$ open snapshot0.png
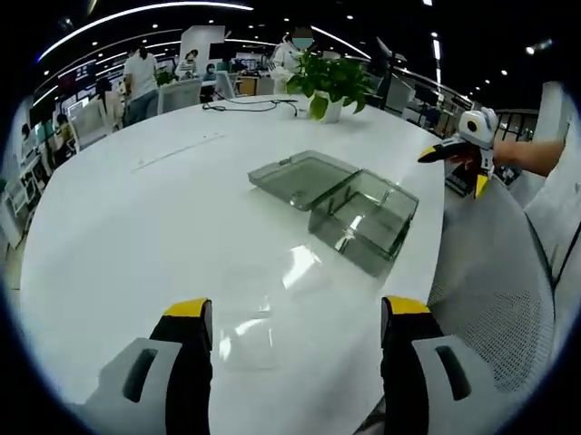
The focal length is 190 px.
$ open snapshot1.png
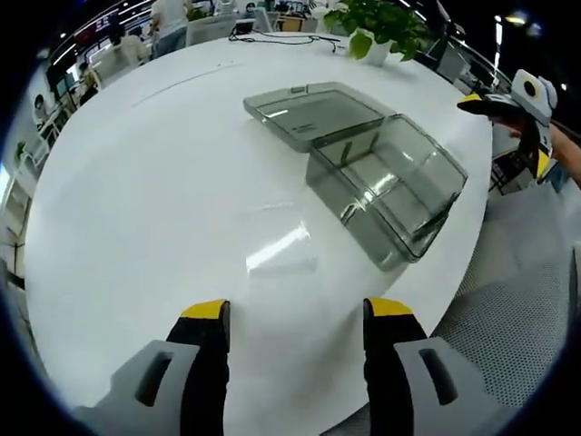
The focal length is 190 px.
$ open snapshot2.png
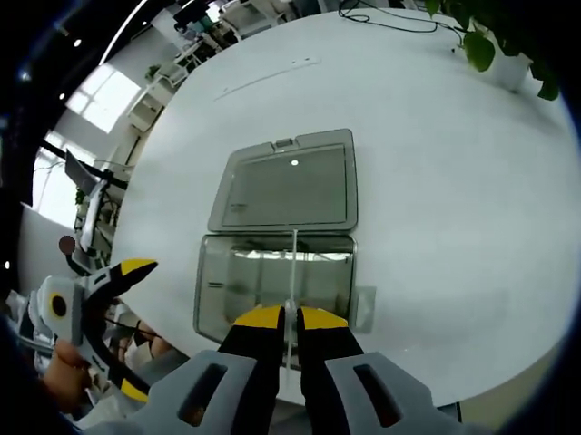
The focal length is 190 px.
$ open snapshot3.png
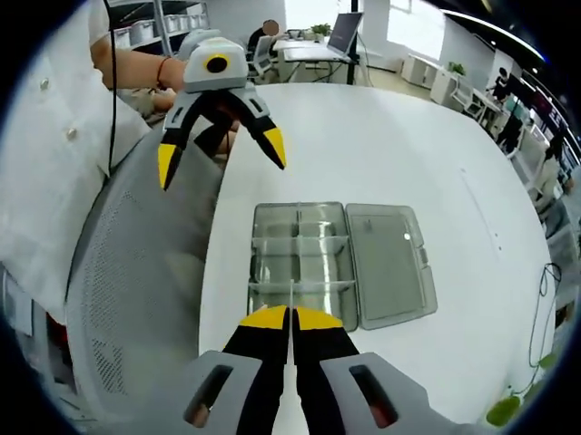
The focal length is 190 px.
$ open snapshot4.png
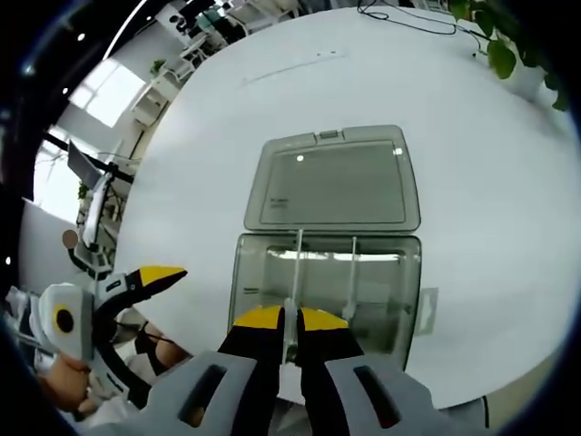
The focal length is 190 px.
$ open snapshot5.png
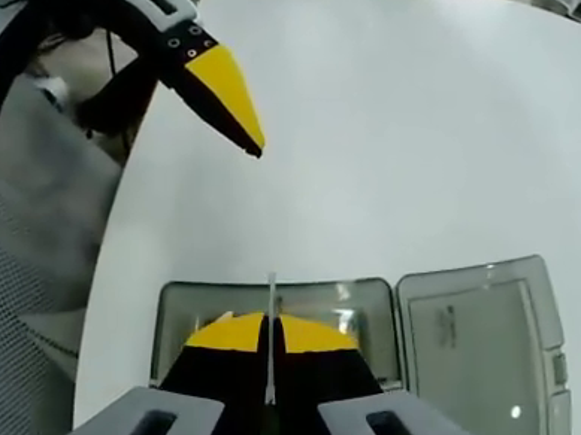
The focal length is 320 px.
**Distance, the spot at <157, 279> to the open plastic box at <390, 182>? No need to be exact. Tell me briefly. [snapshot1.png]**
Roughly 0.24 m in a straight line.

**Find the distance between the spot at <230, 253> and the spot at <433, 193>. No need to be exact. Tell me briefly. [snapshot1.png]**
About 0.24 m apart.

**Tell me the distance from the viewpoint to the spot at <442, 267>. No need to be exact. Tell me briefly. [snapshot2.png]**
0.14 m, roughly.

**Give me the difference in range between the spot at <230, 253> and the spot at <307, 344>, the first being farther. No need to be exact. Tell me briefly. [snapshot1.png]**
It's 0.03 m farther away.

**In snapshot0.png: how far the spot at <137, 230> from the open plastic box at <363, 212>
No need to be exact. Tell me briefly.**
Around 0.36 m, point to point.

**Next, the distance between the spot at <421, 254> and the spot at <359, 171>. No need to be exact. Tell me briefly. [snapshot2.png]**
The distance is about 0.11 m.

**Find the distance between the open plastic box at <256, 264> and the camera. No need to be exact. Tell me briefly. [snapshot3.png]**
Roughly 0.22 m from the viewpoint.

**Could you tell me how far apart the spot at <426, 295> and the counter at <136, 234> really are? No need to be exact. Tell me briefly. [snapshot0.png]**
0.41 m

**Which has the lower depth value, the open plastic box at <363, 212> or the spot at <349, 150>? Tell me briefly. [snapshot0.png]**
The closer one is the open plastic box at <363, 212>.

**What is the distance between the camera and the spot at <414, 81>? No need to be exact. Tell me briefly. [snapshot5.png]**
Somewhere near 0.31 m.

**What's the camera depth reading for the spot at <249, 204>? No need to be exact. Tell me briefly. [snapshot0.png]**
0.28 m or so.

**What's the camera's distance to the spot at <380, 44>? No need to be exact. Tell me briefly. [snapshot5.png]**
Close to 0.35 m.

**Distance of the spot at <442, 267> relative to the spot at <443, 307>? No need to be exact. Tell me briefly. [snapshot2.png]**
About 0.04 m.

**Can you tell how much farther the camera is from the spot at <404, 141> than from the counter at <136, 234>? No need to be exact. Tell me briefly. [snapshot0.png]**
Roughly 0.53 m.

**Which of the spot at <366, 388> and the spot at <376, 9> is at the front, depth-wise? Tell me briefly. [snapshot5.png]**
The spot at <366, 388> is closest.

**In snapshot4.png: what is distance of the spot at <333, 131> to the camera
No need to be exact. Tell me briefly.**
Somewhere near 0.19 m.

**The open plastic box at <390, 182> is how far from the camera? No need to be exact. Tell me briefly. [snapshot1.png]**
Depth: 0.19 m.

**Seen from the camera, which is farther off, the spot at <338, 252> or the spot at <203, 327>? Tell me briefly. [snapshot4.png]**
The spot at <203, 327> is the more distant one.

